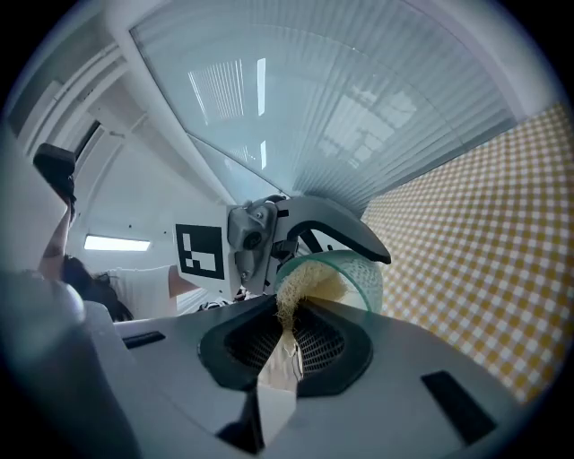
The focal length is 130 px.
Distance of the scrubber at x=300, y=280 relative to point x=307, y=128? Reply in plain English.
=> Point x=307, y=128 and the scrubber at x=300, y=280 sit about 0.534 m from each other.
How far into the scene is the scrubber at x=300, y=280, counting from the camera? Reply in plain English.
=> The scrubber at x=300, y=280 is at a depth of 0.099 m.
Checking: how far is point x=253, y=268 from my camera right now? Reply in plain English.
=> The distance from the camera to point x=253, y=268 comes out to 0.129 m.
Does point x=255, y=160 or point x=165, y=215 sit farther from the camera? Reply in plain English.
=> Depth comparison of point x=255, y=160 and point x=165, y=215: the farther is point x=165, y=215.
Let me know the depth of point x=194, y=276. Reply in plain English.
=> The estimated depth of point x=194, y=276 from the camera is 0.120 m.
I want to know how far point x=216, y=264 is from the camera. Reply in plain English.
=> The camera is separated from point x=216, y=264 by 0.114 m.
